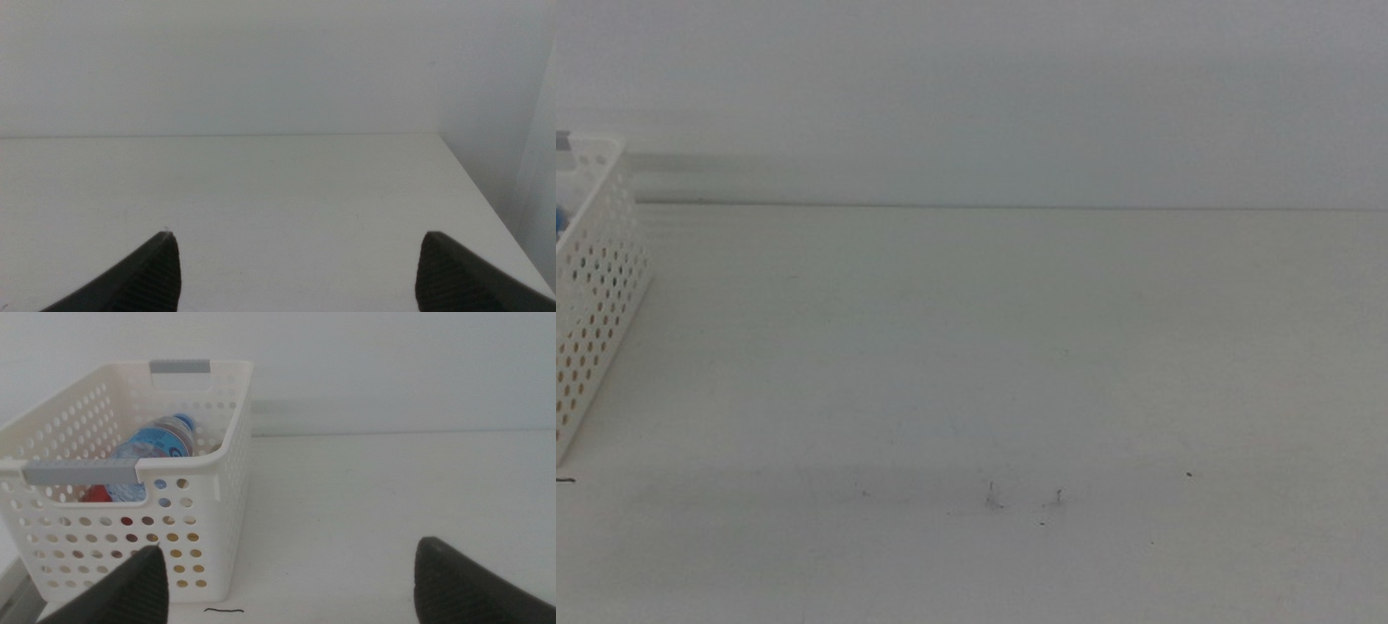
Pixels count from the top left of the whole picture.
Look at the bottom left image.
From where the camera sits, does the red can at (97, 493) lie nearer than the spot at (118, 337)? Yes.
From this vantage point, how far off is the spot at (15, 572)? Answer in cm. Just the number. 37.2
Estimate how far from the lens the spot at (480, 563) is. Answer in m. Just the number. 0.377
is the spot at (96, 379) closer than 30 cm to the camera No.
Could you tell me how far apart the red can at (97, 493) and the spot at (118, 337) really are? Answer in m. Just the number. 0.283
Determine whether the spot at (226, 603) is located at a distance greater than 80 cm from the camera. No.
